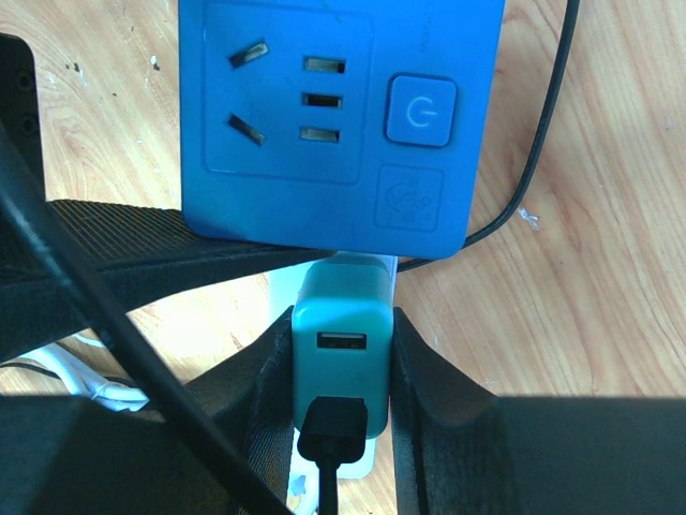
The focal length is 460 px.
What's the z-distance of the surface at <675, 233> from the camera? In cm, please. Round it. Close to 16 centimeters.
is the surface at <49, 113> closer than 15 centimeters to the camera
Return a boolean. false
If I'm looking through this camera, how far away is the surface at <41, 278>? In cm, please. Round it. It's about 8 centimeters away.
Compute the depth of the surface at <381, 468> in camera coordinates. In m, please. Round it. 0.24 meters or so.
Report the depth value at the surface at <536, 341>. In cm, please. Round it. Roughly 19 centimeters from the viewpoint.
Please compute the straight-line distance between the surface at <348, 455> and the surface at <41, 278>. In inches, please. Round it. About 3 inches apart.
